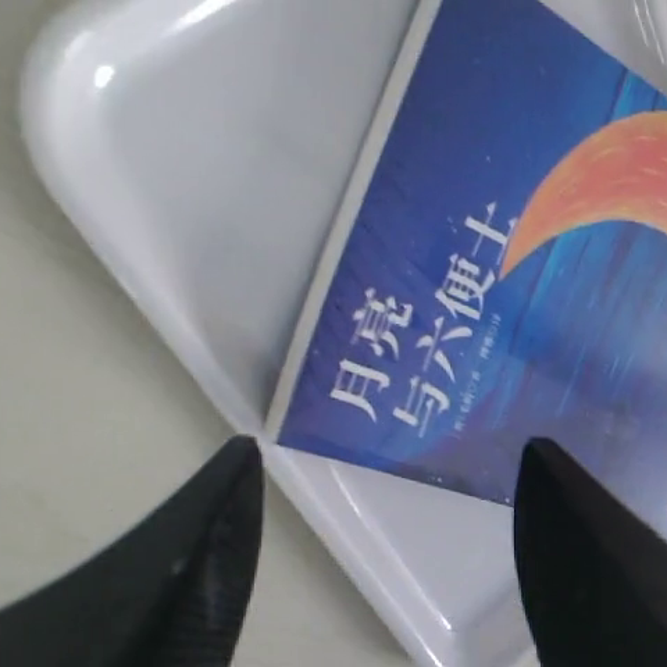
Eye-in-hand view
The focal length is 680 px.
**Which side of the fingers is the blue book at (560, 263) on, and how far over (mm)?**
right: 55 mm

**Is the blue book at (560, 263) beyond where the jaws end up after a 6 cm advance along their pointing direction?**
yes

